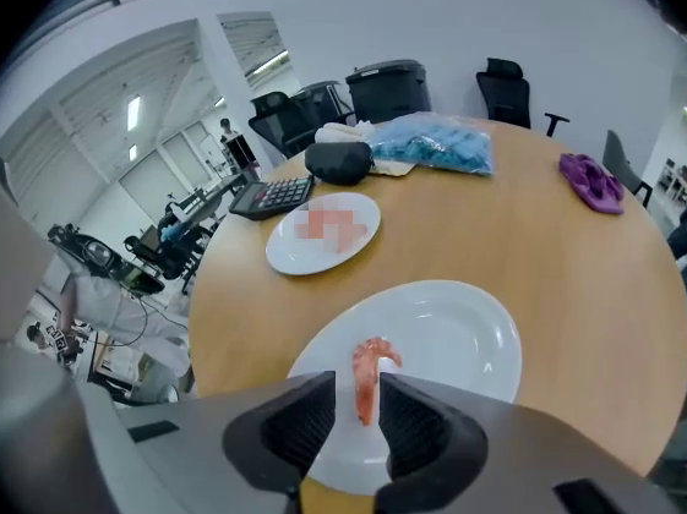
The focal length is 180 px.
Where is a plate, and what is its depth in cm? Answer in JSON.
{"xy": [330, 229], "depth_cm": 22.5}
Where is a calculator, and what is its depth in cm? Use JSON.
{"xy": [261, 201], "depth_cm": 29.4}
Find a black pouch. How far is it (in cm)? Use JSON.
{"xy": [337, 163], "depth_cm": 25.5}
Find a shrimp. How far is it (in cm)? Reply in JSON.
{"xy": [372, 349], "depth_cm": 12.5}
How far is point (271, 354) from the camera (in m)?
0.152
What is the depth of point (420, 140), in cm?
25.5
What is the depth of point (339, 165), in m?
0.252
